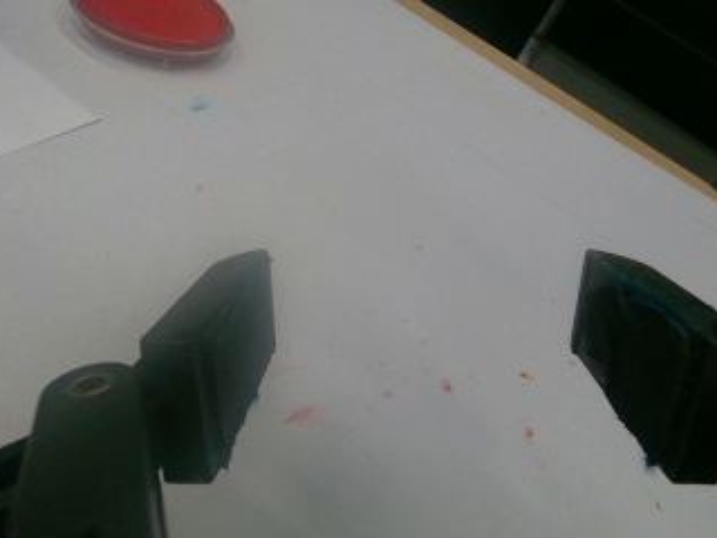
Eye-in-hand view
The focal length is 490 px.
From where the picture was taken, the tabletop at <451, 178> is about 27.8 cm away.
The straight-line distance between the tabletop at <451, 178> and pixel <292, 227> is 11.0 cm.
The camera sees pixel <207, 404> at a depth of 7.3 cm.
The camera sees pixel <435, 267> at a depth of 22.5 cm.
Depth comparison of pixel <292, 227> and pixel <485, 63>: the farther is pixel <485, 63>.
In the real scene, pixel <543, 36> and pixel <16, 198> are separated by 167.5 cm, point to point.
